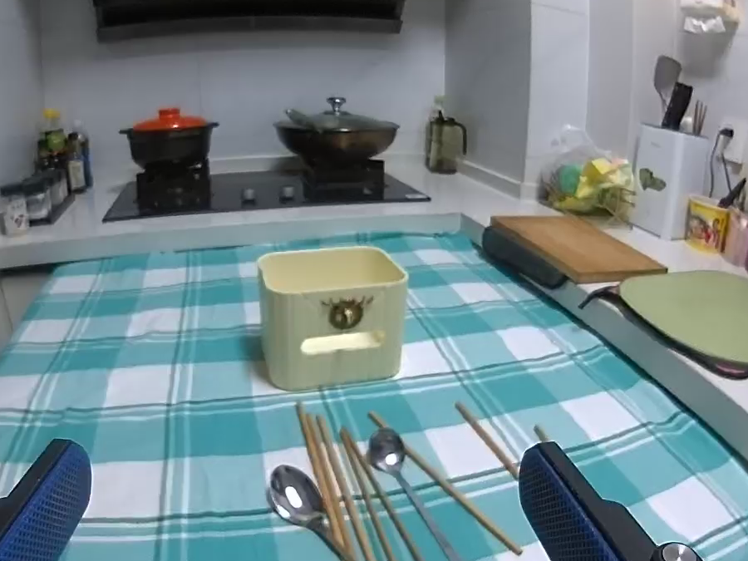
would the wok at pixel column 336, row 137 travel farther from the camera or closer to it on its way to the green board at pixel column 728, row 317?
closer
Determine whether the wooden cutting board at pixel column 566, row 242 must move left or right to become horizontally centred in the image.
left
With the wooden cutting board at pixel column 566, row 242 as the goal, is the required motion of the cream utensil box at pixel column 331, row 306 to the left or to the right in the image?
right
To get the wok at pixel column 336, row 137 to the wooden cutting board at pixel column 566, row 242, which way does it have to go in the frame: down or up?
down
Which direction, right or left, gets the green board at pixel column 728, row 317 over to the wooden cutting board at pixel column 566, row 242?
left
